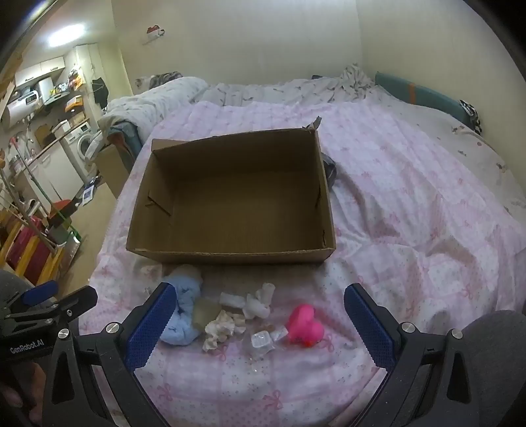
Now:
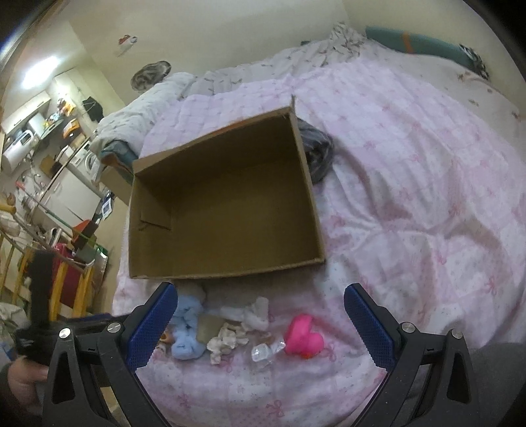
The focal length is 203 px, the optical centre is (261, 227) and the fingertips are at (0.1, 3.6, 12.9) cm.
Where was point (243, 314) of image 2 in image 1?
[244, 301]
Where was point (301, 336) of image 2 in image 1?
[306, 321]
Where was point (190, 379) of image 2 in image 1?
[176, 367]
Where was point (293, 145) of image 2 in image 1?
[307, 159]
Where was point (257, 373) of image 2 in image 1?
[255, 362]
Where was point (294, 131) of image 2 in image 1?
[317, 145]
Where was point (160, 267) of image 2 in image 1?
[160, 244]
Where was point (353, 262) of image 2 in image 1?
[351, 263]
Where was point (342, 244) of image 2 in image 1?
[338, 251]
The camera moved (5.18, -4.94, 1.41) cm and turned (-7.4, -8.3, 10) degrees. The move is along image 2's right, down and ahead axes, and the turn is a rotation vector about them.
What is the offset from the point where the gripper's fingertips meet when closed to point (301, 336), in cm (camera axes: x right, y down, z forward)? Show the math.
Same point in image 1: (306, 321)
Lens distortion: too large to triangulate
Estimated depth ≈ 18.6 cm
Right of the camera ≈ 4.1 cm
Down from the camera ≈ 11.3 cm
From the fingertips = (right, down, depth) - fingertips = (4.1, 11.3, 18.6) - (0.1, 3.6, 12.9) = (4.0, 7.7, 5.7) cm
Would the fingertips close on that exact spot? no
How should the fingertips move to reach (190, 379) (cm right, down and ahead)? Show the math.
Same point in image 1: (176, 367)
Lens distortion: too large to triangulate
Estimated depth ≈ 20.8 cm
Right of the camera ≈ -9.7 cm
Down from the camera ≈ 20.8 cm
From the fingertips = (right, down, depth) - fingertips = (-9.7, 20.8, 20.8) - (0.1, 3.6, 12.9) = (-9.8, 17.2, 7.9) cm
Would the fingertips close on that exact spot? no
